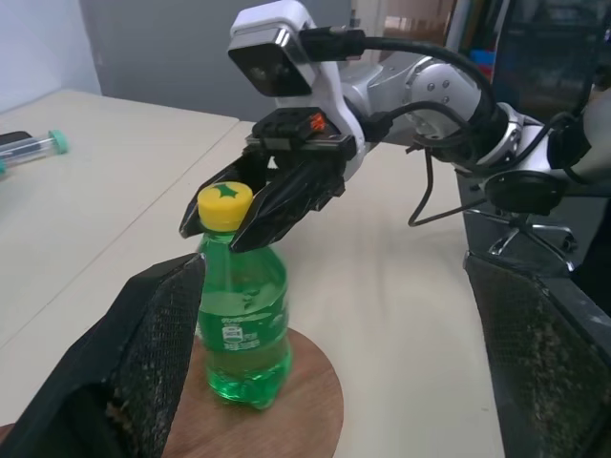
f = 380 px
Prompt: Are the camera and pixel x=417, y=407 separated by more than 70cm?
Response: Nope

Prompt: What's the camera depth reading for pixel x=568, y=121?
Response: 31.5cm

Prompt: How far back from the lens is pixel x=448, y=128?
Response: 31.1cm

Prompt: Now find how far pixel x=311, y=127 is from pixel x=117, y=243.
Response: 27.5cm

